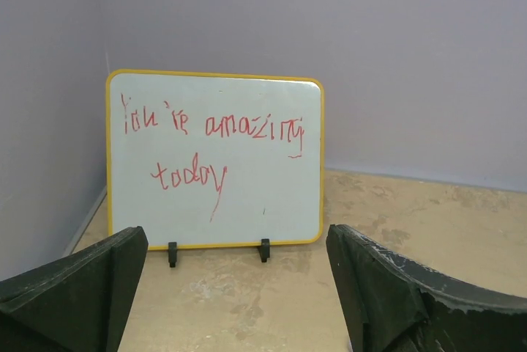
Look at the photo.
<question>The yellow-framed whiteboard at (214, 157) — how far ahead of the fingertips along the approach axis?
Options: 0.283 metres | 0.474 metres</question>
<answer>0.283 metres</answer>
